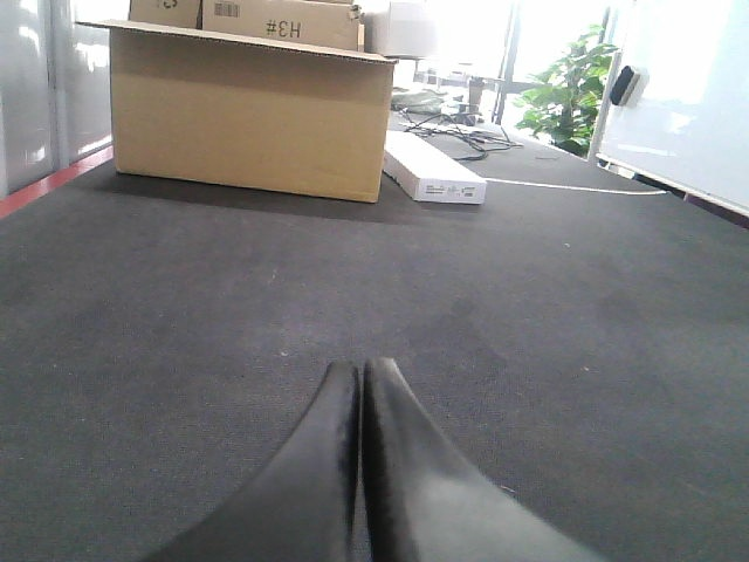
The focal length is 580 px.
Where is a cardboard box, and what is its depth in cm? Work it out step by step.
Location: (247, 111)
Edge pixels: (111, 95), (385, 128)
Size in pixels = √((385 - 111)² + (128 - 95)²) = 276 px
True size ≈ 44.3 cm
Distance from the camera = focal length · true size / size in pixels = 580 · 44.3 / 276 = 93.1 cm
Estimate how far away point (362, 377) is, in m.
0.106
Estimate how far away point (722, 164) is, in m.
1.288
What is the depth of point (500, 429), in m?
0.430
